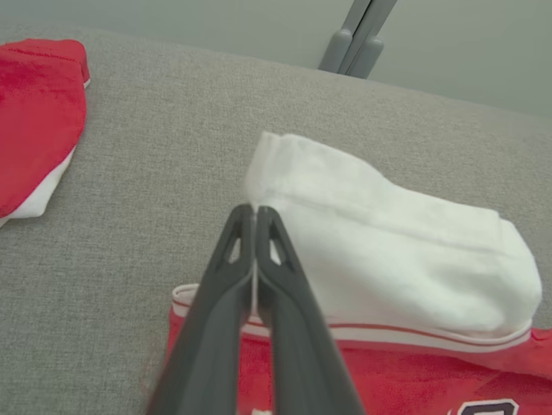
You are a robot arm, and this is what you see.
Along the camera's viewing axis, the spot at pixel <195, 33> is 674 millimeters out.
The camera is separated from the spot at pixel <470, 114> by 429 millimeters.
Measured from the camera, the closer of the spot at pixel <265, 13> and the spot at pixel <172, 270> is the spot at pixel <172, 270>.
Relative to the camera, the spot at pixel <69, 66> sits at a depth of 232 millimeters.
Measured from the camera, the spot at pixel <71, 378> is 164 millimeters away.
The z-distance from the camera to the spot at pixel <355, 107> is 355 millimeters.
